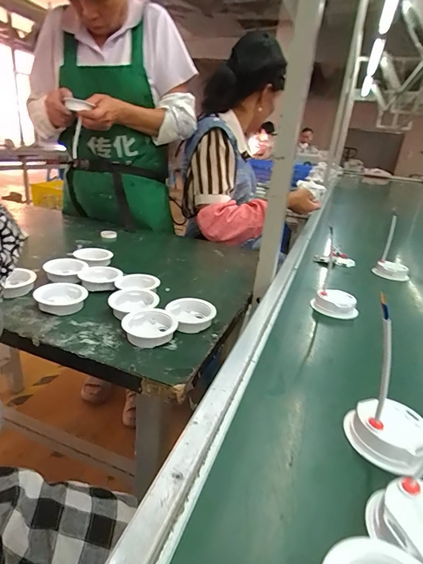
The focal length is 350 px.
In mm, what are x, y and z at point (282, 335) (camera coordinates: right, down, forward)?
(100, 75, 493)

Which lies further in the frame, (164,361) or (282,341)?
(282,341)

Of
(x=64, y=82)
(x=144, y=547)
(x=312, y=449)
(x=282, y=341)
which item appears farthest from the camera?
(x=64, y=82)

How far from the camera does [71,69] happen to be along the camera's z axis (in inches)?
37.42

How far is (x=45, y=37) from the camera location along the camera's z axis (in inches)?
38.14

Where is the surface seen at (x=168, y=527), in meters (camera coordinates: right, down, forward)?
(-0.028, 0.159, 0.226)

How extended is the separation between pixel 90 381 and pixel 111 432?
229 mm

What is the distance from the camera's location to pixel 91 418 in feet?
4.474

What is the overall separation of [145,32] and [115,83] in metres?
0.155

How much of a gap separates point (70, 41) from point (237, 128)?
1.738 ft

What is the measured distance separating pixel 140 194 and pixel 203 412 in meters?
0.845

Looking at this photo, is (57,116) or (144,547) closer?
(144,547)

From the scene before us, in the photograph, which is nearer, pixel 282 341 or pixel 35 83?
pixel 282 341

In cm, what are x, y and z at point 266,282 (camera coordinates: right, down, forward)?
(10.2, 0.0, 64.2)

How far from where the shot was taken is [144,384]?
40.9 centimetres

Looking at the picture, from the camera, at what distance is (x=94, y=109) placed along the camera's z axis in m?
0.835

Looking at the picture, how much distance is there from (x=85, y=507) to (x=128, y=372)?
14.6 centimetres

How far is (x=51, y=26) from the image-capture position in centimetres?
95.3

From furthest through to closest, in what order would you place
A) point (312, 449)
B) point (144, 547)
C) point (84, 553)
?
point (84, 553) → point (312, 449) → point (144, 547)

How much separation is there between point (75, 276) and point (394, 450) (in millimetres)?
523

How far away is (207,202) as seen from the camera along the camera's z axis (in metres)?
1.035

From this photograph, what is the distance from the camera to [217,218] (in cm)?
101.2

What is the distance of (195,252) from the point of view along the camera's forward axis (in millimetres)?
920
